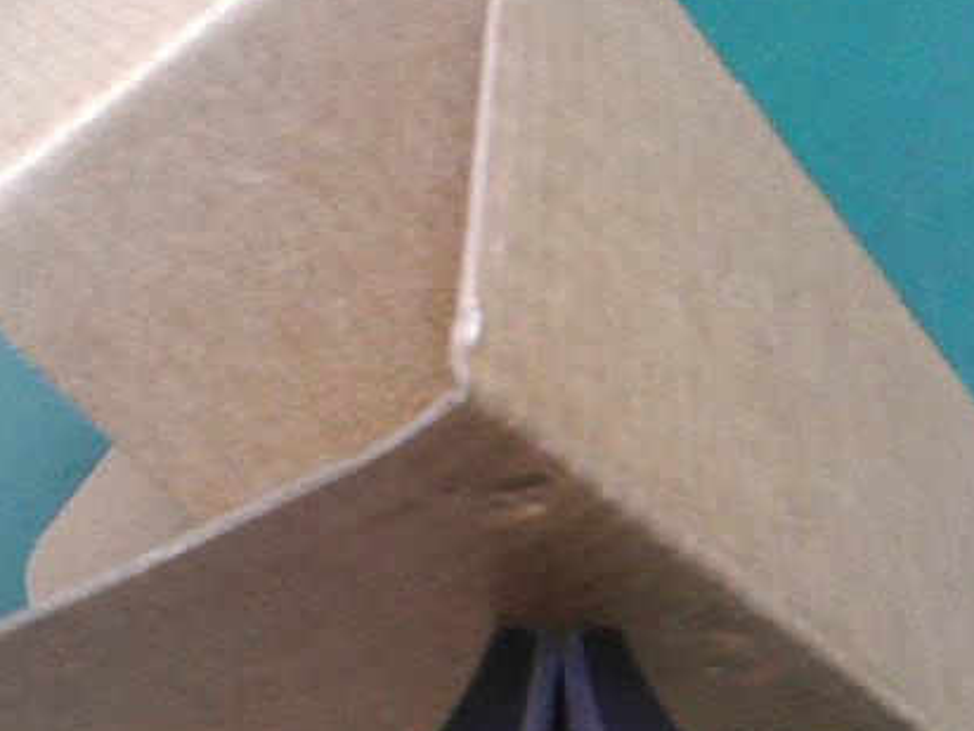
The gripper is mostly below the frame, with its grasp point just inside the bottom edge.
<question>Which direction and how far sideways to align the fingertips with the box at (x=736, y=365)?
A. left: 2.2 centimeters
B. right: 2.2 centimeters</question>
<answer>B</answer>
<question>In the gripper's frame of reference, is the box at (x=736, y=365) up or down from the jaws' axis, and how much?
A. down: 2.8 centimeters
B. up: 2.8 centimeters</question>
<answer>B</answer>
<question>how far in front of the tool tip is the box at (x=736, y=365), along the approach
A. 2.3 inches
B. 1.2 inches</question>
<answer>B</answer>
